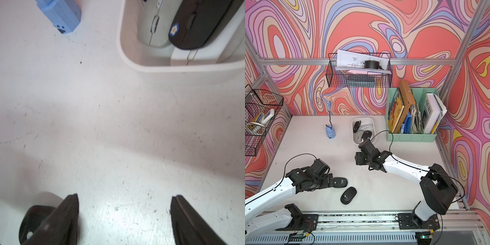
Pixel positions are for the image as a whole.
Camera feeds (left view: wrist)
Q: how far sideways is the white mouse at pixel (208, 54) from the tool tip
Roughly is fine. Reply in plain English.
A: Probably 10 cm right.
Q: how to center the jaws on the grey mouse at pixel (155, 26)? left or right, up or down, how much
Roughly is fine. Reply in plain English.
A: The move is 4 cm right and 12 cm up.
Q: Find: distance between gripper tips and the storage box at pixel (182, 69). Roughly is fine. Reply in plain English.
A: The gap is 13 cm.
